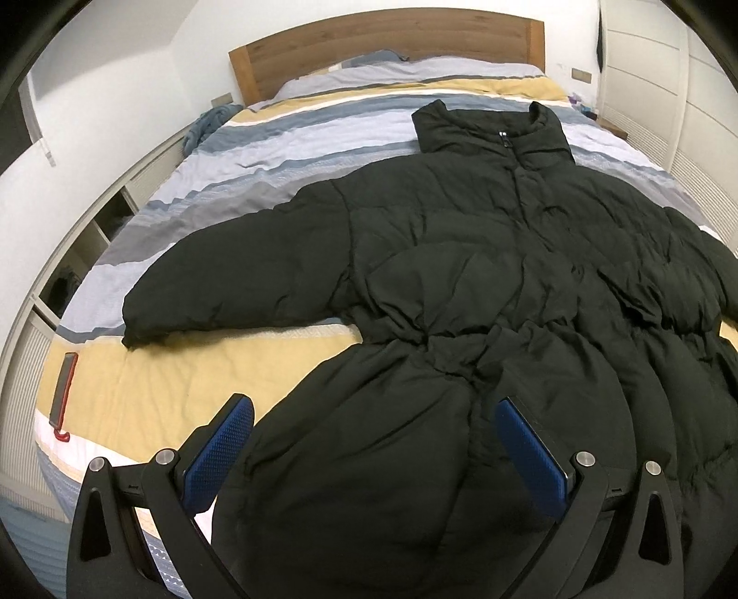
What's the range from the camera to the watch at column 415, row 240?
No watch in this image.
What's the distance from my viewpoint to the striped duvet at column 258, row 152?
66.8 cm.
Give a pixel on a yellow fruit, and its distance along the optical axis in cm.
Not visible.
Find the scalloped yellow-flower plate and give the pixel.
No scalloped yellow-flower plate visible.
